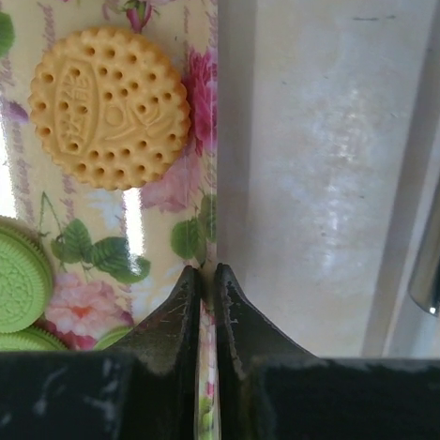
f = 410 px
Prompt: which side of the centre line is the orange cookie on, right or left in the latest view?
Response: left

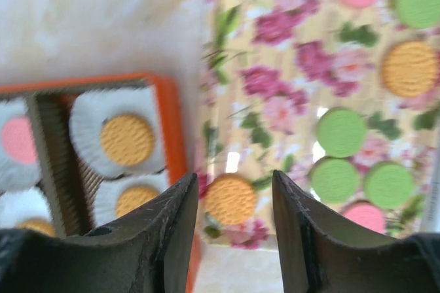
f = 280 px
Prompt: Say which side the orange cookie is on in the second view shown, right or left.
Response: right

